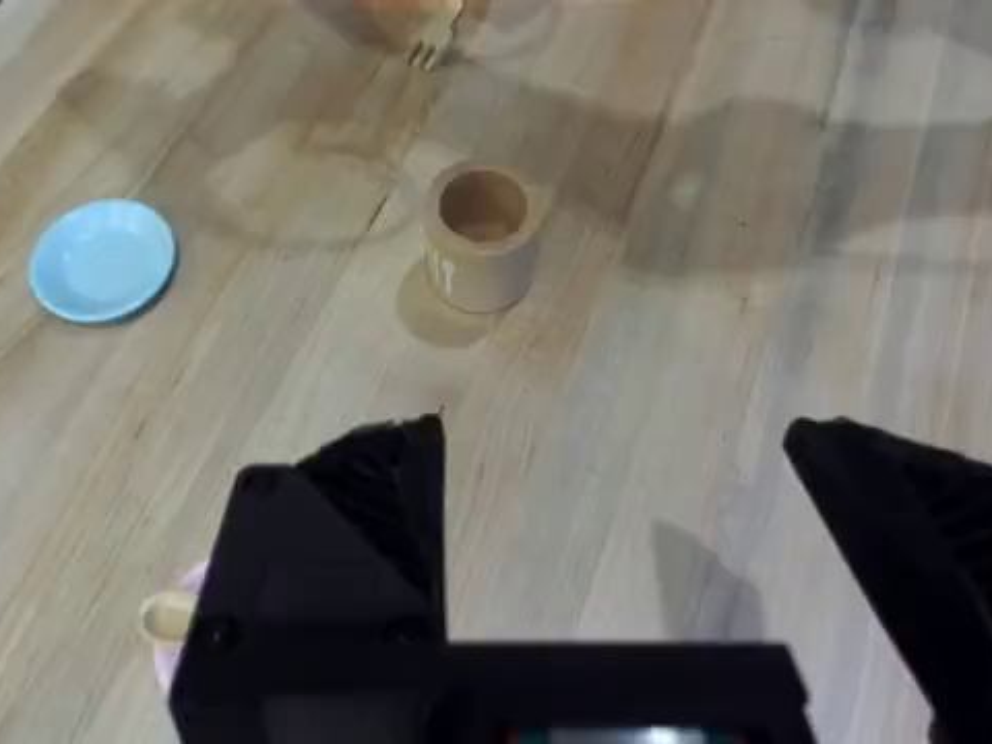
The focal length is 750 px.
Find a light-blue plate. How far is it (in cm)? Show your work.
Location: (106, 251)
Edge pixels: (29, 262), (174, 262)
Size in the image = 174 - 29 = 145 px
Real size ≈ 7.9 cm
Depth = focal length · real size / size in the image = 750 · 7.9 / 145 = 40.9 cm
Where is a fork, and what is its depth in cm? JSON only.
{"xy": [432, 44], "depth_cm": 48.3}
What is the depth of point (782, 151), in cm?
44.9
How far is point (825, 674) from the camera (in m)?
0.33
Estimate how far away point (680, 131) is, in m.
0.46
